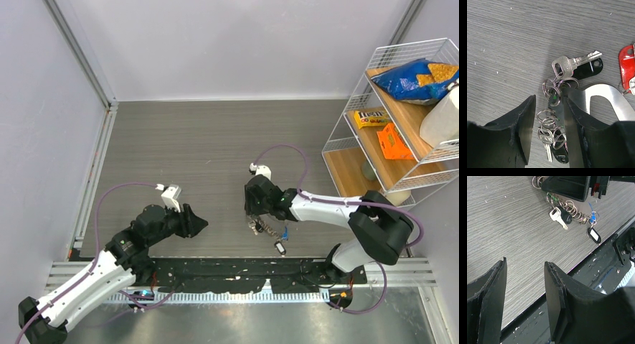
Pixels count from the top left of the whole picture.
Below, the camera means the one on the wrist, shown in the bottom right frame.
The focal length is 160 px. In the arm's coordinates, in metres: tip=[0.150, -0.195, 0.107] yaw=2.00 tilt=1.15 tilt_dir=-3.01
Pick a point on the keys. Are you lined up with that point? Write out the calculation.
Keys: pixel (560, 216)
Going straight down, the gripper lands at: (488, 268)
Offset right in the picture ≈ 0.138 m
Offset up in the picture ≈ 0.104 m
Picture right, in the arm's axes = (cos(yaw), sin(yaw)) = (cos(2.00), sin(2.00)) = (-0.416, 0.909)
Picture up, in the arm's axes = (-sin(yaw), cos(yaw)) = (-0.909, -0.416)
Move = offset right × picture right + offset up × picture up = 0.138 × (-0.416, 0.909) + 0.104 × (-0.909, -0.416) = (-0.152, 0.082) m
Goal = tip + move = (0.150, -0.195) + (-0.152, 0.082) = (-0.002, -0.113) m
Length of the move = √((-0.152)² + 0.082²) = 0.173 m
Lined up (within 0.02 m)? 0.173 ≥ 0.02, so no
